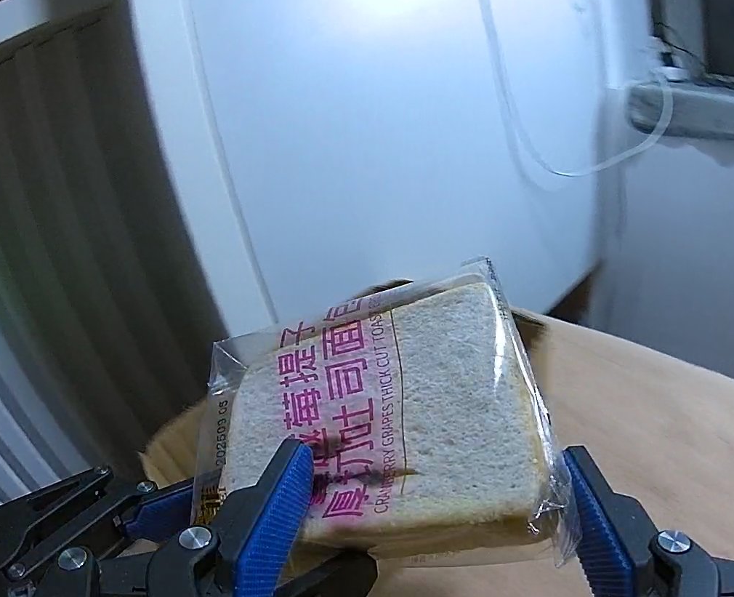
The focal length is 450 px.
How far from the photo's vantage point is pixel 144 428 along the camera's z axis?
41.7cm

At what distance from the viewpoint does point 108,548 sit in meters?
0.12

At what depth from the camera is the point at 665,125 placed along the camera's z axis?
543mm

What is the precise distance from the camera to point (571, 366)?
0.34m

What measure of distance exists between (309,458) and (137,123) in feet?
0.93

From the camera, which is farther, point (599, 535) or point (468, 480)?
point (468, 480)

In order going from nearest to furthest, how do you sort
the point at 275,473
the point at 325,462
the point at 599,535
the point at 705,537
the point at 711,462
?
the point at 599,535 → the point at 275,473 → the point at 325,462 → the point at 705,537 → the point at 711,462

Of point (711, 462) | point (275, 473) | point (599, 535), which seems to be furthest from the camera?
point (711, 462)

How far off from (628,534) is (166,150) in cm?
29.4

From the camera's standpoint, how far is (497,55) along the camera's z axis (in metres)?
0.44

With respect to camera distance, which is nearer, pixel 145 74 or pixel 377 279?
pixel 145 74

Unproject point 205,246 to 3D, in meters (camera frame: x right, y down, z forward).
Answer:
(-0.109, -0.036, 0.288)

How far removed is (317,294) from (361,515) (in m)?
0.28

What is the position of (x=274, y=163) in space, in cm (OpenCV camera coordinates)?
(-6.9, -9.8, 31.4)

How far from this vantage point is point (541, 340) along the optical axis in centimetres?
28.4

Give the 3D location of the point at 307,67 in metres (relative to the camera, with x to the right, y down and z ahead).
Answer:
(-0.050, -0.176, 0.308)

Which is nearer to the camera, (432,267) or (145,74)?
(145,74)

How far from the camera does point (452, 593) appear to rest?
203 millimetres

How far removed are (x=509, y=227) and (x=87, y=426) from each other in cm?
52.8

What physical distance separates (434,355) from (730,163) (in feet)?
2.21

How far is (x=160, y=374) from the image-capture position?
1.377 feet

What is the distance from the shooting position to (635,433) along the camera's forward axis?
10.33 inches

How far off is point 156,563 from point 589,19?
0.78 metres
